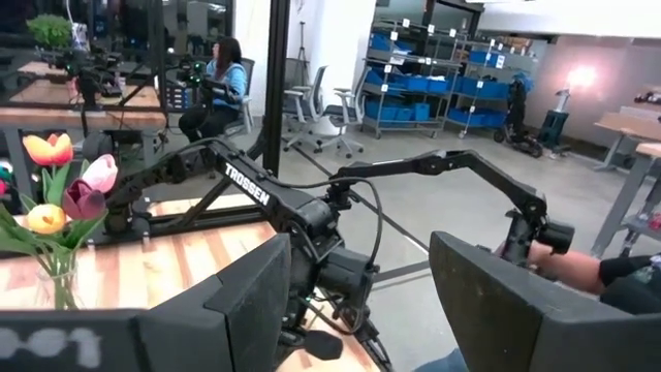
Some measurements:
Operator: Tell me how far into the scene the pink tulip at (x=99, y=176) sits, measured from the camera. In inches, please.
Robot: 15.2in
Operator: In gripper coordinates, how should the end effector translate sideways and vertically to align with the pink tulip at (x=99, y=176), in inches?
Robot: 11.1in to the left and 2.4in down
